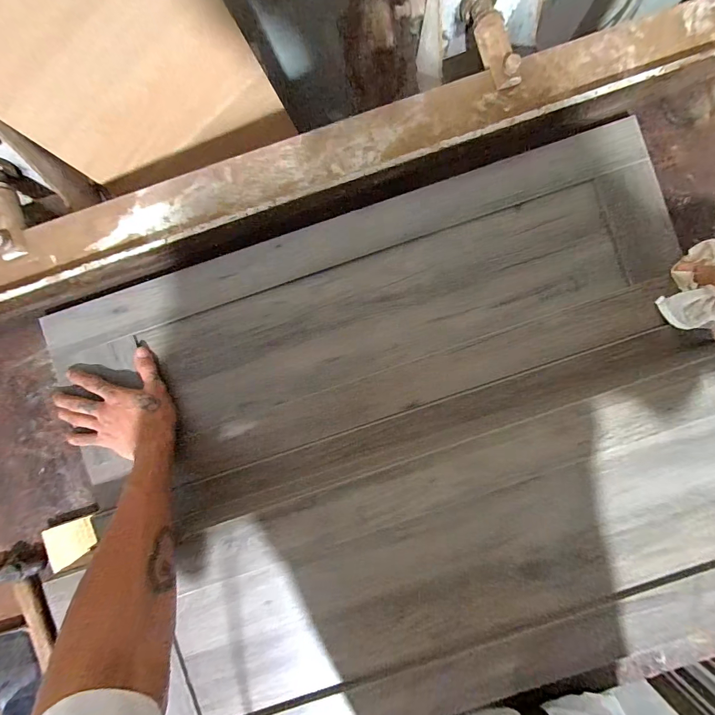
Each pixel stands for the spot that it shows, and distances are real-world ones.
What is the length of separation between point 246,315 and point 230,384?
0.096m

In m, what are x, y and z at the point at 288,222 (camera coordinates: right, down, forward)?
(-0.092, -0.180, 0.458)

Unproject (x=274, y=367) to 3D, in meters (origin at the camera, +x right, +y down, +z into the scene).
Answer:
(-0.113, 0.014, 0.466)

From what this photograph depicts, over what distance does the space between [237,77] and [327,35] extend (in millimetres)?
368

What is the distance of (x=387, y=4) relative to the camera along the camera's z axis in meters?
0.700

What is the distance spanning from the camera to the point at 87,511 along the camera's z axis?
18.51 inches

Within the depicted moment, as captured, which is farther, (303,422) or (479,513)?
(303,422)

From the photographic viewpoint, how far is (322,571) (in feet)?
1.241

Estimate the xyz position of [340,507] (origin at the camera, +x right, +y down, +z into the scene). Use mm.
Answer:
(-19, 163, 375)

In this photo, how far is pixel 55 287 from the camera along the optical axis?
437 millimetres

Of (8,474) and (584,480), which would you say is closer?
(584,480)

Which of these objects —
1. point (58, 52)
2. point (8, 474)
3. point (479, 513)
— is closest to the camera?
point (479, 513)

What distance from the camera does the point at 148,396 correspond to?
17.42 inches

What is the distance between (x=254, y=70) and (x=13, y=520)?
0.740 meters

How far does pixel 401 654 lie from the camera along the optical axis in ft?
1.233

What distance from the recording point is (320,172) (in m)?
0.453

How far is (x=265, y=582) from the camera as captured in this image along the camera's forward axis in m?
0.376

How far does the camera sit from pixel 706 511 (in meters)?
0.372

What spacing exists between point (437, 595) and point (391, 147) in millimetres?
537

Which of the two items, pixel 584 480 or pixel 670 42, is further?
pixel 670 42

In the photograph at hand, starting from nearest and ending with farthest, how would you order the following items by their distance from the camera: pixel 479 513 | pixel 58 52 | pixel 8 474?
1. pixel 479 513
2. pixel 58 52
3. pixel 8 474

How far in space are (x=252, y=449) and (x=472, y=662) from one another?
0.348m

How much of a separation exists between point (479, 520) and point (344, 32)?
958 millimetres
